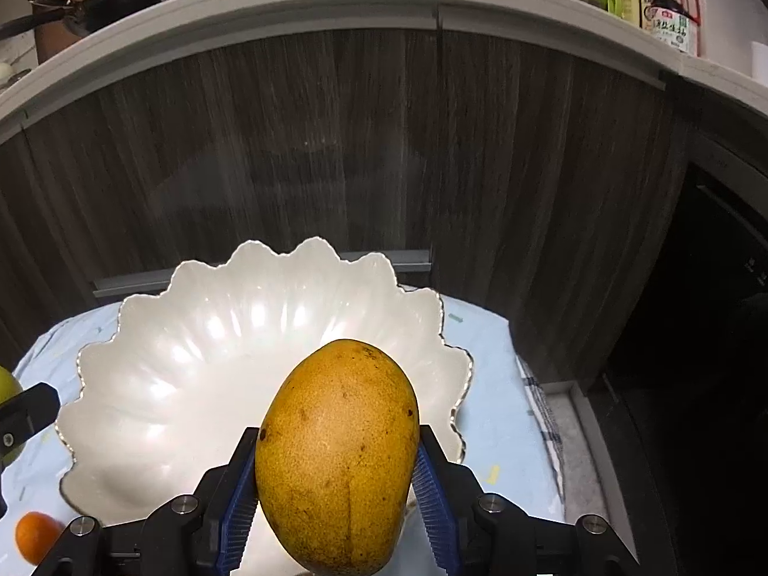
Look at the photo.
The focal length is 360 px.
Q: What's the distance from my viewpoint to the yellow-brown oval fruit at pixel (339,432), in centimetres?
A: Roughly 9 centimetres from the viewpoint.
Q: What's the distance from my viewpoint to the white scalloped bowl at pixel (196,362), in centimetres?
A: Roughly 30 centimetres from the viewpoint.
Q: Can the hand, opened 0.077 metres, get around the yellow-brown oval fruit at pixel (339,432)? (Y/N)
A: Y
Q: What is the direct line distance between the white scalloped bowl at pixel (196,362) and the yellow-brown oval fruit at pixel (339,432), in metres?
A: 0.24 metres or so.
